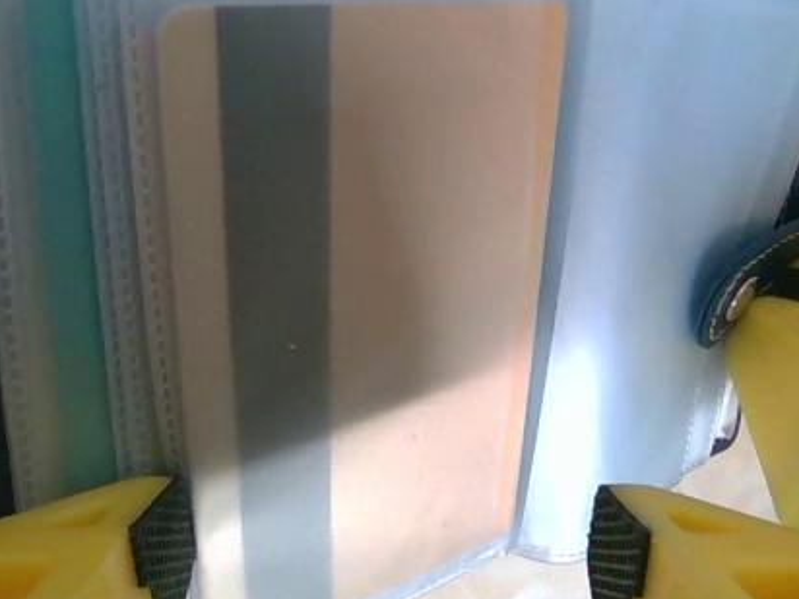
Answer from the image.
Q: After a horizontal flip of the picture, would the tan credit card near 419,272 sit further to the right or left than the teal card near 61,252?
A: left
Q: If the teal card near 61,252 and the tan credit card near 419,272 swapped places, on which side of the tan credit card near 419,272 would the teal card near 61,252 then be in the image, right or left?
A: right
